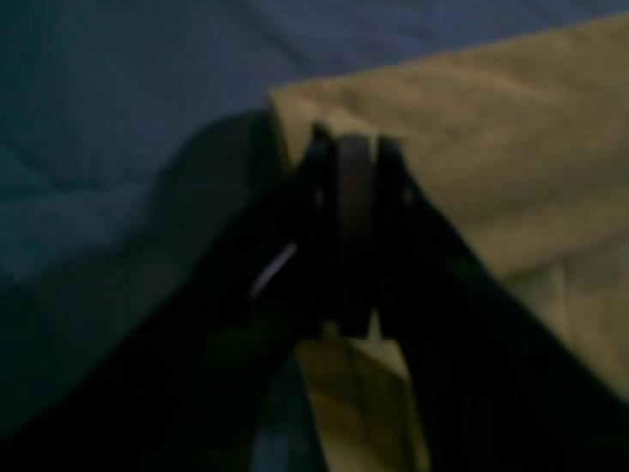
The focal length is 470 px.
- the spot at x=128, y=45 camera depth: 0.161 metres.
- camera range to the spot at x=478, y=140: 0.163 metres.
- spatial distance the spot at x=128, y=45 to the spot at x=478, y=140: 0.126 metres.
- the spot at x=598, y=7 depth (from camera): 0.171 metres.
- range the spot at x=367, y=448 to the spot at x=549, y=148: 0.134 metres.
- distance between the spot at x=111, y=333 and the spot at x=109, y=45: 0.100 metres.
